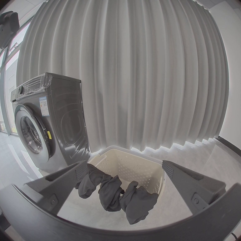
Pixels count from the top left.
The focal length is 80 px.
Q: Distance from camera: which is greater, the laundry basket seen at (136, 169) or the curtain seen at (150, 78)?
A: The curtain
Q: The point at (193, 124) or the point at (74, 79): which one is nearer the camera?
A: The point at (74, 79)
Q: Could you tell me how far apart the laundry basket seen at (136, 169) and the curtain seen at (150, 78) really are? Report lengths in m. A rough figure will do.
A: ~0.77 m
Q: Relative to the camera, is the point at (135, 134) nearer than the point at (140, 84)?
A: No
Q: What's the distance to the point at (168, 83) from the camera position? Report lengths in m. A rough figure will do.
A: ~0.70 m
